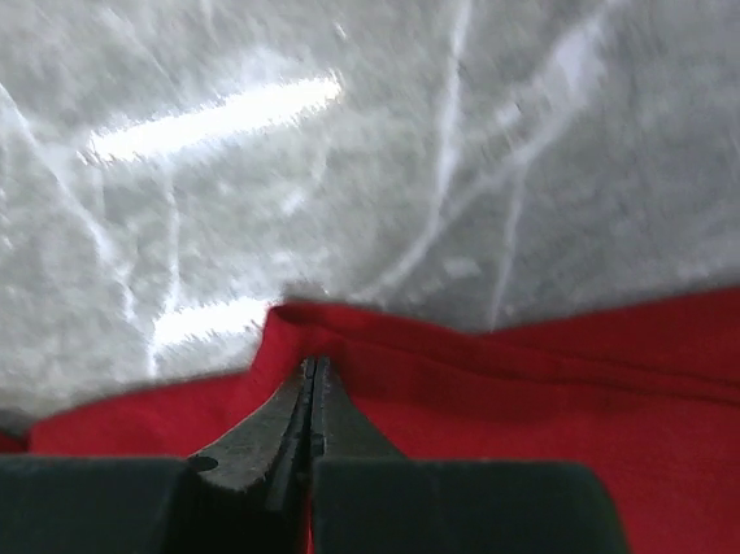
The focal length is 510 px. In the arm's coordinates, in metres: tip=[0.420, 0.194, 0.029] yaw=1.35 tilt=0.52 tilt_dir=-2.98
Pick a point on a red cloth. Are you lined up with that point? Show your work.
Red cloth: at (629, 392)
Where the gripper would land: (327, 352)
Error right in the image ≈ 0.086 m
Error up in the image ≈ 0.000 m
Image right, in the arm's axes = (cos(yaw), sin(yaw)) = (cos(1.35), sin(1.35)) = (0.219, 0.976)
Image up, in the arm's axes = (-sin(yaw), cos(yaw)) = (-0.976, 0.219)
Move = error right * image right + error up * image up = 0.086 * (0.219, 0.976) + 0.000 * (-0.976, 0.219) = (0.019, 0.084) m
New position = tip + move = (0.420, 0.194) + (0.019, 0.084) = (0.439, 0.278) m
Length of the move = sqrt(0.019^2 + 0.084^2) = 0.086 m
Lined up (within 0.02 m)? 0.086 >= 0.02, so no
